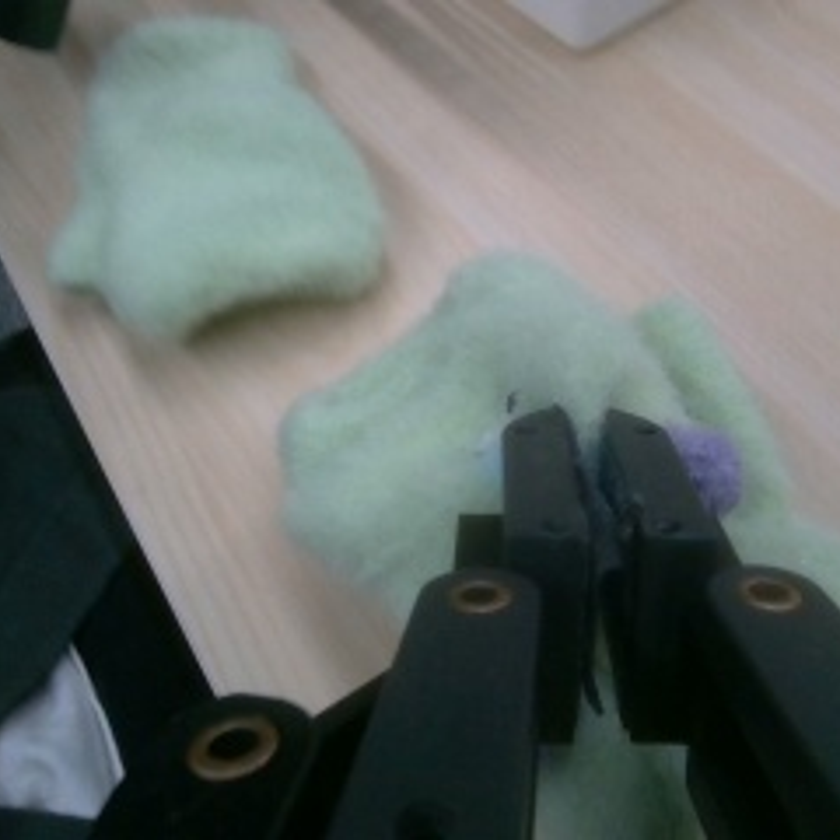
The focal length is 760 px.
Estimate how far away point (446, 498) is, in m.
0.12
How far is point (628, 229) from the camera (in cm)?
20.4
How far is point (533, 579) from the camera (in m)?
0.08
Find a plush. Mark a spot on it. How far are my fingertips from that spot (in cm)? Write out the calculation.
Where the fingertips would meet: pixel (566, 464), depth ≈ 11.2 cm
Plush: pixel (225, 218), depth ≈ 18.2 cm
Forward = object depth − fingertip depth = 18.2 − 11.2 = 7.0 cm
Right of the fingertips ≈ -7.6 cm
Down from the fingertips ≈ -5.5 cm
Total distance = √(forward² + right² + down²) = √(7.0² + (-7.6)² + (-5.5)²) = 11.7 cm
